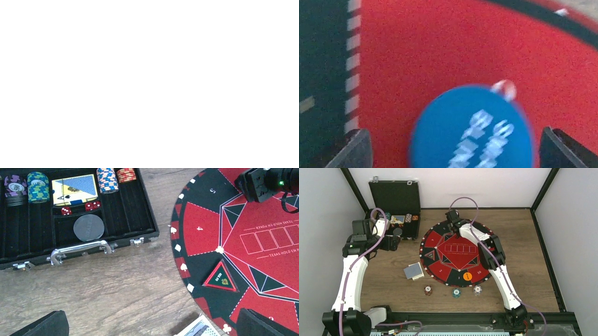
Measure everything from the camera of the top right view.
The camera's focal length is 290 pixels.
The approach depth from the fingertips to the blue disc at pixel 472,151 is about 0.3 inches.
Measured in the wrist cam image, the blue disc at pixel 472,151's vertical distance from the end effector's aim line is 0.4 inches down.
